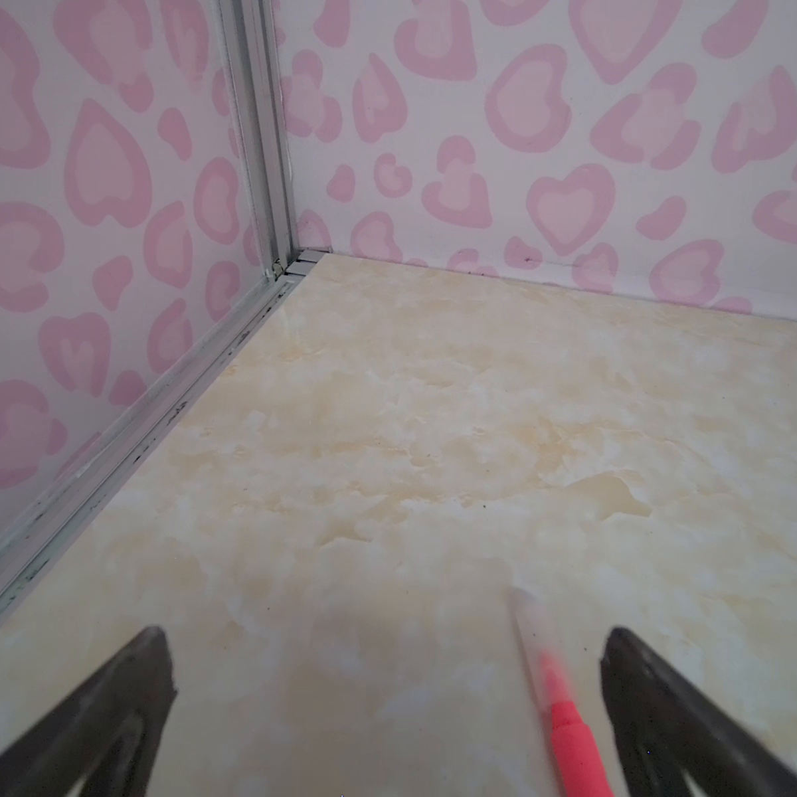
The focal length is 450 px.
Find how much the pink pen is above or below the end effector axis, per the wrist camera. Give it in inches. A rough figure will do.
3 inches down.
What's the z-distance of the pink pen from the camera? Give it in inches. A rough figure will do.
Approx. 6 inches.
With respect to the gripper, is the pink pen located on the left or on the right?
Right.
